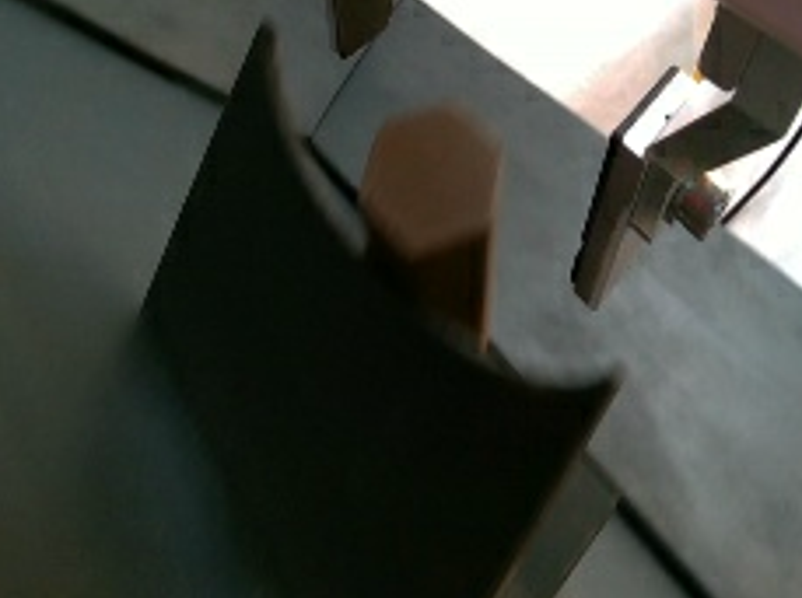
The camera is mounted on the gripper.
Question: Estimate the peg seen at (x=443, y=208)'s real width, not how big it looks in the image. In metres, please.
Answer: 0.026 metres

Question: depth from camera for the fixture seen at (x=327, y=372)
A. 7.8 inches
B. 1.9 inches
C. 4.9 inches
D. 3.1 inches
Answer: C

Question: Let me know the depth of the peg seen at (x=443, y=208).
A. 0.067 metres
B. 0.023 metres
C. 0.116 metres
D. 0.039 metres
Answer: C

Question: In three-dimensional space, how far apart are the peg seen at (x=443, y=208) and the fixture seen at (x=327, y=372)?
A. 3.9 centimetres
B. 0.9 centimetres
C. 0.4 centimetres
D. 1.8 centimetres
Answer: A

